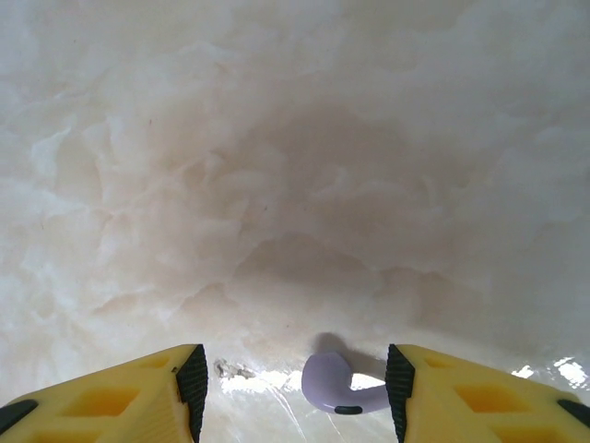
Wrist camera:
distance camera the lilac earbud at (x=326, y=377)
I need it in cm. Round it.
11
